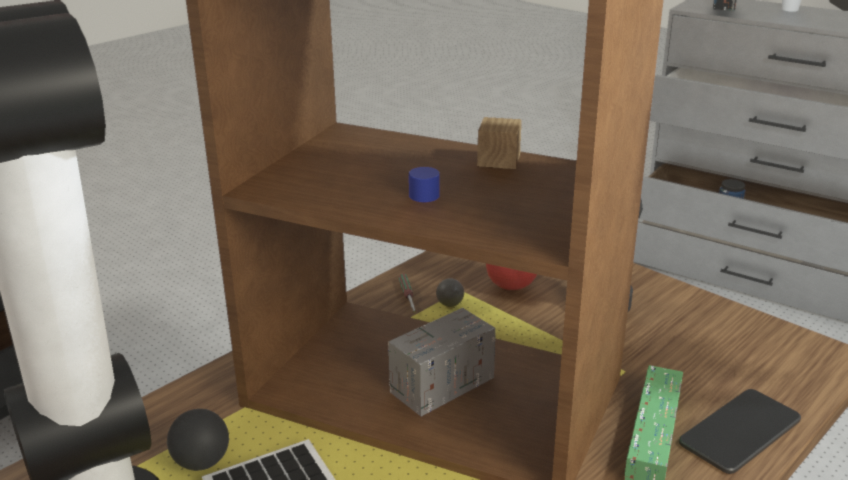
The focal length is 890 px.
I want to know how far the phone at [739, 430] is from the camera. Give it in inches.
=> approx. 42.5 inches
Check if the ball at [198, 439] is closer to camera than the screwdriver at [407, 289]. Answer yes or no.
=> yes
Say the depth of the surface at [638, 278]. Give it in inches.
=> approx. 55.8 inches
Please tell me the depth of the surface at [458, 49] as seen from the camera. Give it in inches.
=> approx. 206.0 inches
